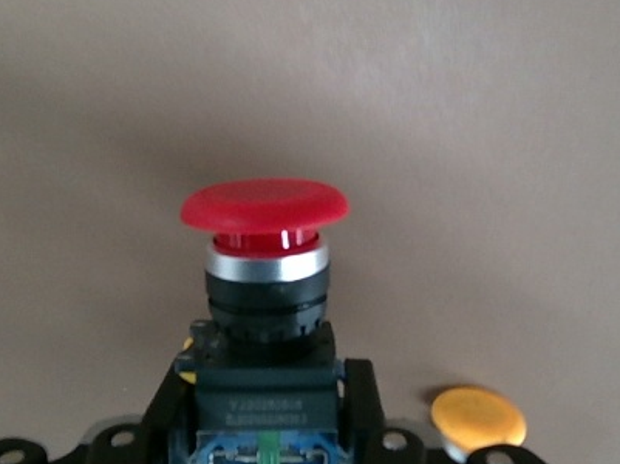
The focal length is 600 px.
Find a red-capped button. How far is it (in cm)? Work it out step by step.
Location: (269, 217)
Edges: (181, 217), (342, 217)
Size in the image = 342 - 181 = 161 px
Physical size ≈ 3.6 cm
Depth = focal length · physical size / size in the image = 600 · 3.6 / 161 = 13.4 cm
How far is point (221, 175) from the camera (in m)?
0.255
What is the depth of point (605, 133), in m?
0.253
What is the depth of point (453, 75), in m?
0.249
